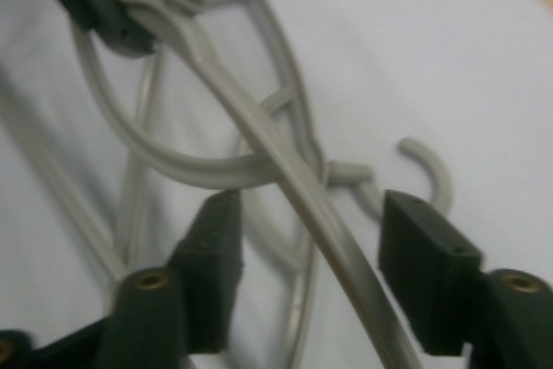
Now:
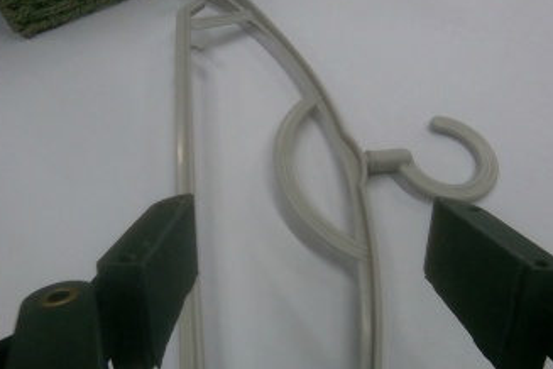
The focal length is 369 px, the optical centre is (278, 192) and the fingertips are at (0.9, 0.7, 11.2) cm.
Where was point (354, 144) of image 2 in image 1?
[320, 150]
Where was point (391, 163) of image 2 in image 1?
[352, 177]
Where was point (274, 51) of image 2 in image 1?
[263, 31]
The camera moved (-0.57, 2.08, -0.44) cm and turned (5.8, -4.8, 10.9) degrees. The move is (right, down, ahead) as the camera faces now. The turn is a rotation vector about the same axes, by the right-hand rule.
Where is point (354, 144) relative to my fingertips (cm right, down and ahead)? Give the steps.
In image 1: (320, 150)
Lens distortion: small
Without the rotation = (320, 150) rotated by (-5.8, 4.8, -10.9) degrees = (346, 177)
Parallax in y = 177 − 144 = 33 px
Pixels from centre = 177 − 192 = -15 px
Depth = (focal length × move down − pixels from centre × move ahead) / parallax = (369 × 2.08 − (-15) × (-0.44)) / 33 = (767.52 − 6.6) / 33 = 760.92 / 33 = 23.1 cm
Right of the camera = (x − centre x) × depth / focal length = (354 − 278) × 23.1 / 369 = 4.8 cm
Down from the camera = (y − centre y) × depth / focal length = (144 − 192) × 23.1 / 369 = -3.0 cm
Offset = (right, down, depth) − fingertips = (4.8, -3.0, 23.1) − (0.9, 0.7, 11.2) = (3.9, -3.7, 11.9) cm
Between the fingers? no
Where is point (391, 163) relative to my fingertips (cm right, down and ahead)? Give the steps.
In image 1: (352, 177)
Lens distortion: small
Without the rotation = (352, 177) rotated by (-5.8, 4.8, -10.9) degrees = (384, 197)
Parallax in y = 197 − 163 = 34 px
Pixels from centre = 197 − 192 = 5 px
Depth = (focal length × move down − pixels from centre × move ahead) / parallax = (369 × 2.08 − 5 × (-0.44)) / 34 = (767.52 − (-2.2)) / 34 = 769.72 / 34 = 22.6 cm
Right of the camera = (x − centre x) × depth / focal length = (391 − 278) × 22.6 / 369 = 6.9 cm
Down from the camera = (y − centre y) × depth / focal length = (163 − 192) × 22.6 / 369 = -1.8 cm
Offset = (right, down, depth) − fingertips = (6.9, -1.8, 22.6) − (0.9, 0.7, 11.2) = (6.0, -2.5, 11.4) cm
Between the fingers? no
